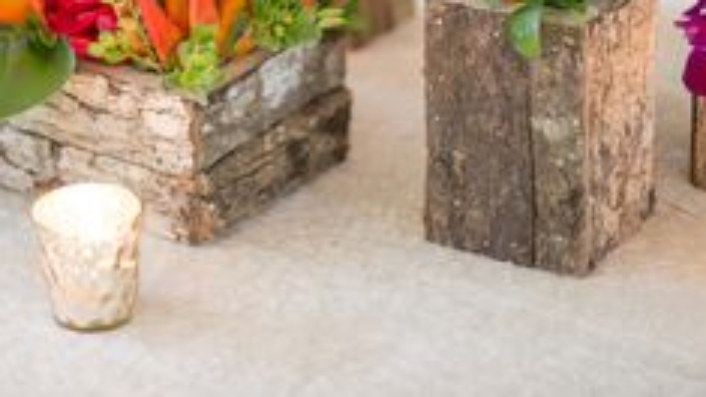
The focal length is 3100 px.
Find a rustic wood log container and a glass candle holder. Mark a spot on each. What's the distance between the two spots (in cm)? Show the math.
Rustic wood log container: at (181, 136), depth: about 150.7 cm
Glass candle holder: at (88, 254), depth: about 141.0 cm
Difference in the image plane: about 6.2 cm
Depth difference = 150.7 - 141.0 = 9.7 cm
Straight-line distance = sqrt(difference in the image plane^2 + depth difference^2) = sqrt(6.2^2 + 9.7^2) = 11.5 cm
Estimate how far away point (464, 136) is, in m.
1.494
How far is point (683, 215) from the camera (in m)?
1.544
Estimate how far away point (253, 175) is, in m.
1.545
